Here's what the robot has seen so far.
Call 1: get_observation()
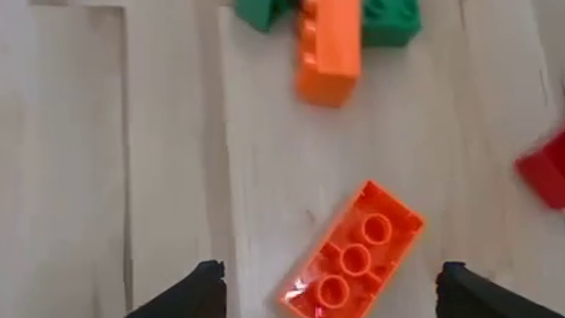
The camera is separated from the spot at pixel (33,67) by twenty-one centimetres.
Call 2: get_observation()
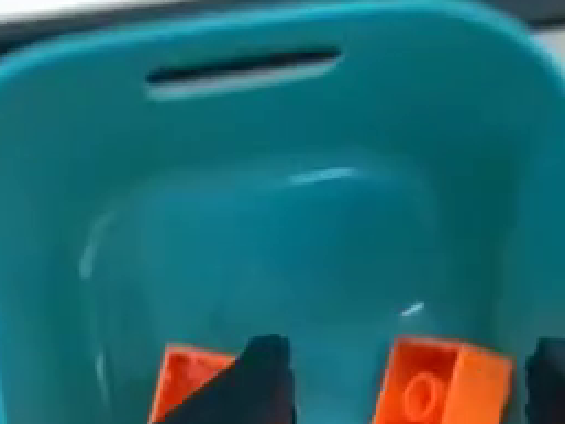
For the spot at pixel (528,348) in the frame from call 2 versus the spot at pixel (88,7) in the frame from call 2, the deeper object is the spot at pixel (88,7) in the frame from call 2.
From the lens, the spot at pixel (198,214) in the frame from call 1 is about twenty centimetres away.
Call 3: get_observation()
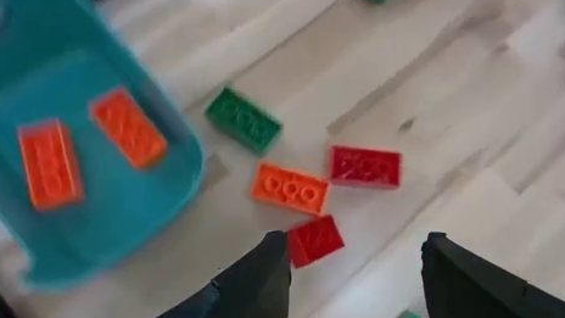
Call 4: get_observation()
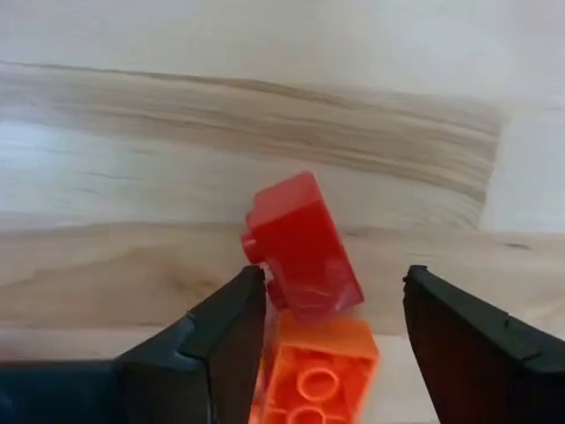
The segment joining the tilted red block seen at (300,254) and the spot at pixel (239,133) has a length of four centimetres.
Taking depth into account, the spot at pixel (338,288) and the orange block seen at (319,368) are three centimetres apart.
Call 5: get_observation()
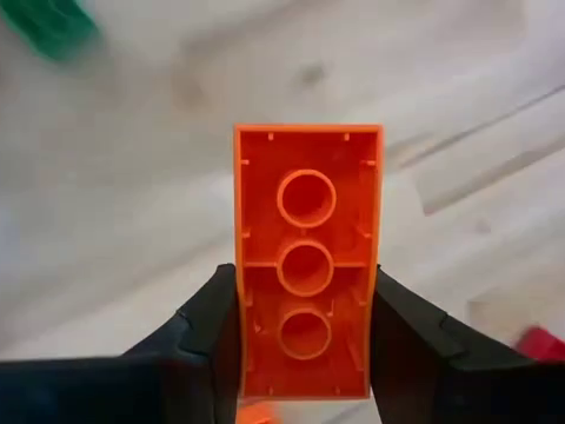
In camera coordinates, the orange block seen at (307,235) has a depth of nine centimetres.
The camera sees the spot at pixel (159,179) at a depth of twenty-three centimetres.
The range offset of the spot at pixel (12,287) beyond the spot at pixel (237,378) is fifteen centimetres.
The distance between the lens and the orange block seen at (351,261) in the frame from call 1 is nineteen centimetres.
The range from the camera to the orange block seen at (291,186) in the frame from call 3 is thirty-five centimetres.
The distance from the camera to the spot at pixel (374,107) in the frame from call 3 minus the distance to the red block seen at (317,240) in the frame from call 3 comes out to six centimetres.
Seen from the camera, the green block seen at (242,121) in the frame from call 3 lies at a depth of thirty-six centimetres.
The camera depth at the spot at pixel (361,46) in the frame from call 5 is twenty-four centimetres.
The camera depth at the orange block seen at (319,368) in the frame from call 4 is twelve centimetres.
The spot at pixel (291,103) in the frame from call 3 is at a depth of thirty-eight centimetres.
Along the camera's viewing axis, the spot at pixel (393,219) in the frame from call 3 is thirty-six centimetres out.
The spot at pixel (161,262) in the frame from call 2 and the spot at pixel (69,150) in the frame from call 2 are five centimetres apart.
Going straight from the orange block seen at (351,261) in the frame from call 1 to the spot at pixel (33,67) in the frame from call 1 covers sixteen centimetres.
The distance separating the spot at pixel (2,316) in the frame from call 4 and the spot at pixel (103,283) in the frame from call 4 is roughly four centimetres.
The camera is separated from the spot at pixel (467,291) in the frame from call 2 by twenty-two centimetres.
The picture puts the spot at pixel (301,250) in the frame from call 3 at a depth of thirty-two centimetres.
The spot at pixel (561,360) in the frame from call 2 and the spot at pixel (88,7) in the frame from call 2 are nineteen centimetres apart.
